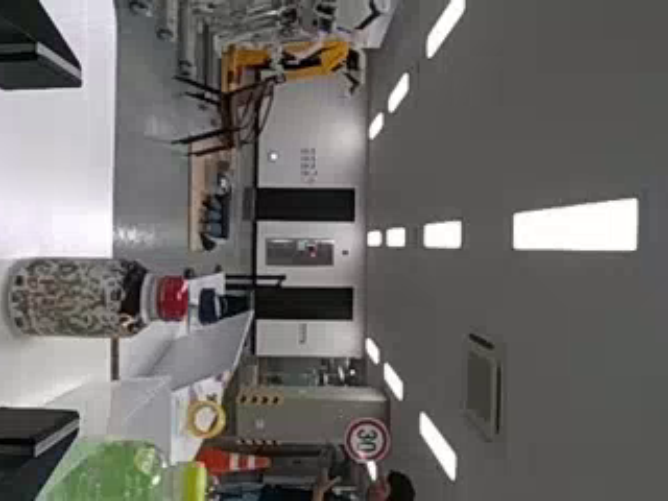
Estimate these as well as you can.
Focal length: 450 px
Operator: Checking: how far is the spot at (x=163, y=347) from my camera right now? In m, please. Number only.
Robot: 1.138
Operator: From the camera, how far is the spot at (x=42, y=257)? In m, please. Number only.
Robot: 0.351
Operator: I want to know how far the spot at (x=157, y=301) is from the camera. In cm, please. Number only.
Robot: 35.0
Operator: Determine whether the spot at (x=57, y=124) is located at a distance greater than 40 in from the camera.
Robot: no
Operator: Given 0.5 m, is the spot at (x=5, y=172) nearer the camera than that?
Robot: yes
